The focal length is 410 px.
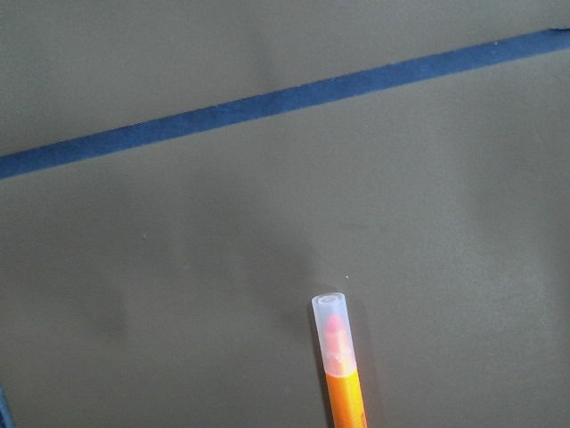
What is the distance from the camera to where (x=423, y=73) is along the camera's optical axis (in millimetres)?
186

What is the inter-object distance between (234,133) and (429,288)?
0.388 ft

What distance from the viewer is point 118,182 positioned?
0.192 m

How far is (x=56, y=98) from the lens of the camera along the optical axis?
186 mm

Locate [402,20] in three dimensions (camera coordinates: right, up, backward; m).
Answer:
(0.052, 0.086, -0.183)

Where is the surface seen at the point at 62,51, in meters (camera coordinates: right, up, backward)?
(-0.099, 0.073, -0.184)

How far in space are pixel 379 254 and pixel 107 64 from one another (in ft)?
0.498

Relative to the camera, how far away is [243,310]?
0.201 m

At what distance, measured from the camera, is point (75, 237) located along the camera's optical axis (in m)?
0.195

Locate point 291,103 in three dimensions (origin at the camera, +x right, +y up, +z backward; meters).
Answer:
(0.003, 0.051, -0.188)

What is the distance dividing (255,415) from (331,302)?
0.072 metres

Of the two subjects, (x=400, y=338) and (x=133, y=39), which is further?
(x=400, y=338)

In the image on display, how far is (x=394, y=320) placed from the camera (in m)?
0.202

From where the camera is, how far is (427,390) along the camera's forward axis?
0.680ft

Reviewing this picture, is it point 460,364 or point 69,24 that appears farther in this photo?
point 460,364

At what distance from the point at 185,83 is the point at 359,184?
0.091 meters

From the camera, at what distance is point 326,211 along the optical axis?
195 millimetres

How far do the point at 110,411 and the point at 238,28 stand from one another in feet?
0.637

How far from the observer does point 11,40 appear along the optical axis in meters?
0.183

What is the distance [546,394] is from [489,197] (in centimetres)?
10.6
